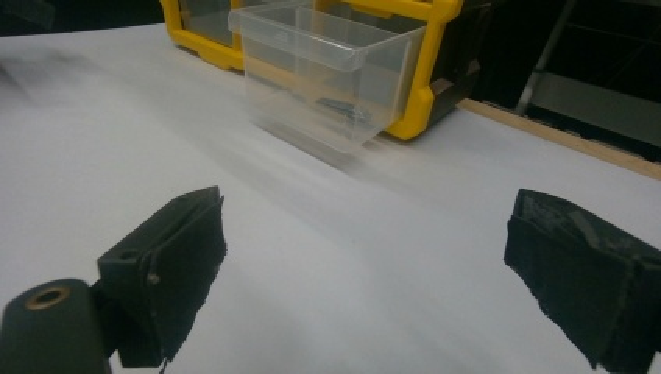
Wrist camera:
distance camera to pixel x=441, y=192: 268 mm
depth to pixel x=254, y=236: 212 mm
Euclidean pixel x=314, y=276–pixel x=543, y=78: 1594 mm
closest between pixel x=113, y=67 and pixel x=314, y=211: pixel x=314, y=211
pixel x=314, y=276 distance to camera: 192 mm
